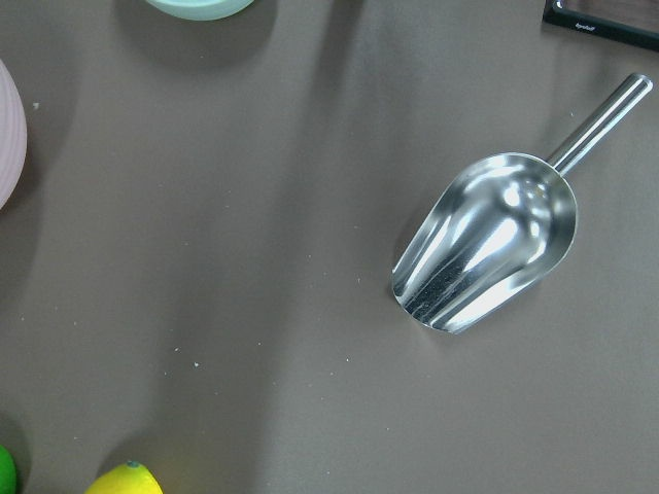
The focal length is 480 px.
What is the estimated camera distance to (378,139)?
387mm

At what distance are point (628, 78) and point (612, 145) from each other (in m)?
0.064

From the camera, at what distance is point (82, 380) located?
0.367 metres

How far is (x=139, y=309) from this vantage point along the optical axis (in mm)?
372

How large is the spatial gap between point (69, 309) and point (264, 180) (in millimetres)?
182

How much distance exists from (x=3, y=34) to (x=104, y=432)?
0.333 meters

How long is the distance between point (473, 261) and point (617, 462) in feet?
0.640

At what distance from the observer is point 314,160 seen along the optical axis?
38.5cm

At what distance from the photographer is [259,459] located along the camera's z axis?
0.364m

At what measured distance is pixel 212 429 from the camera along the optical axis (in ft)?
1.199

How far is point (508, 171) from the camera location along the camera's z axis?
0.353 m

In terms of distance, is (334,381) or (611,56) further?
(611,56)

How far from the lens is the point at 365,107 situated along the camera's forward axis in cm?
38.9

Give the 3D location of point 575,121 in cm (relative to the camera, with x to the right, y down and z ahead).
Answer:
(20.1, -10.2, 39.2)

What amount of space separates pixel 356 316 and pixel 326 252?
56mm

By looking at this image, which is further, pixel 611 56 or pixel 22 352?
pixel 611 56

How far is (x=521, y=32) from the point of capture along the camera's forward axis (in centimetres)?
39.7

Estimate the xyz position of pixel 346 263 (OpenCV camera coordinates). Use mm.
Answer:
(12, 15, 378)

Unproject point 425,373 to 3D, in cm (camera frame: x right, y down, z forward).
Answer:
(7.4, 10.0, 37.1)

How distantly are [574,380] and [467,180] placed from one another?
17.9 cm
